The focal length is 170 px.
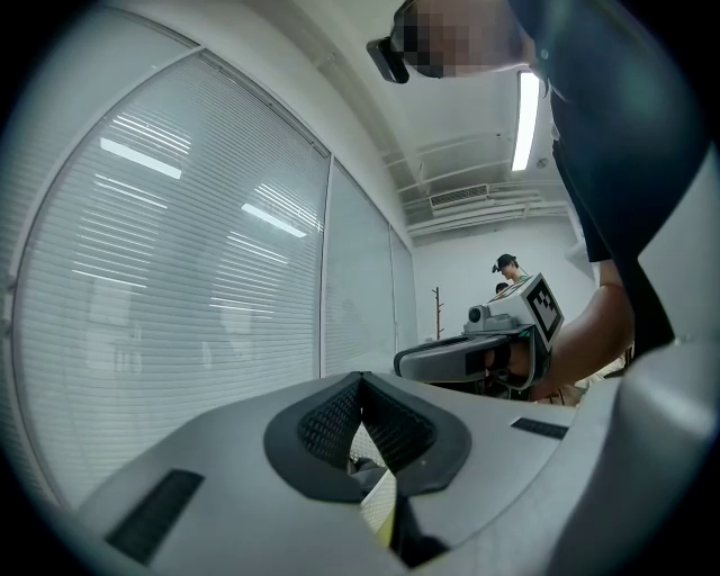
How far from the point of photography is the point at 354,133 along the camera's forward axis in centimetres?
147.7

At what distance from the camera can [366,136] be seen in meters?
1.75

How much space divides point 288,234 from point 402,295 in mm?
1663

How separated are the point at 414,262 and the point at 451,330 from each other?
1.35 m

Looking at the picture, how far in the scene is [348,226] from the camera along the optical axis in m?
1.17

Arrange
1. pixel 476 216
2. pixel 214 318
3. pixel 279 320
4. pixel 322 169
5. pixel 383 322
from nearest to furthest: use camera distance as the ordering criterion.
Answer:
pixel 214 318 → pixel 279 320 → pixel 322 169 → pixel 383 322 → pixel 476 216

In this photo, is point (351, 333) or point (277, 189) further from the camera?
point (351, 333)

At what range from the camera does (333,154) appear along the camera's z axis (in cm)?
105.9

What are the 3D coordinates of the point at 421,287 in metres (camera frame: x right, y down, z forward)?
(1.092, -0.050, 2.879)

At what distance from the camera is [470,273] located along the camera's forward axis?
260.4cm

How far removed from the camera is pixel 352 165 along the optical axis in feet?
4.42

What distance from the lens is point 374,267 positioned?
1465 millimetres

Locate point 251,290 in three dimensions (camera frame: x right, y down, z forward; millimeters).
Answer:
(-396, 2, 567)

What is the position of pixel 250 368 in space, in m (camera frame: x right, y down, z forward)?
(-0.391, 0.282, 0.521)

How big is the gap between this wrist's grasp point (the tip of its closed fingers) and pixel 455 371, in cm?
6.9

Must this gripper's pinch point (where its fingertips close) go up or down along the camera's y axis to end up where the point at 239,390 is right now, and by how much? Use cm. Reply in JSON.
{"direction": "down", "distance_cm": 29.6}

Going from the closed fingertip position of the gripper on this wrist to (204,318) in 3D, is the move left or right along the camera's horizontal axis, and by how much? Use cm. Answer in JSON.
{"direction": "left", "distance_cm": 48.4}

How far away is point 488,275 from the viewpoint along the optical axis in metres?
2.47

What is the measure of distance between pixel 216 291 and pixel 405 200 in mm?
3205

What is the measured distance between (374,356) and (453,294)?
2.06 meters

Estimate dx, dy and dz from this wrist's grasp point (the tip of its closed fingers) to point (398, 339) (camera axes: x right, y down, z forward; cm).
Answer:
(43.8, 49.6, 172.9)

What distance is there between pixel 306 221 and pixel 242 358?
2.305 feet

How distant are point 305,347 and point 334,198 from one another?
94.1cm

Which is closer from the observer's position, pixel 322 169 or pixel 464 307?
pixel 322 169

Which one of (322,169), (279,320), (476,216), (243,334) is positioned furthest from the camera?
(476,216)

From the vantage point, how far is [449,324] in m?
2.59

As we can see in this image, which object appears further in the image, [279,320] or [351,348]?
[351,348]
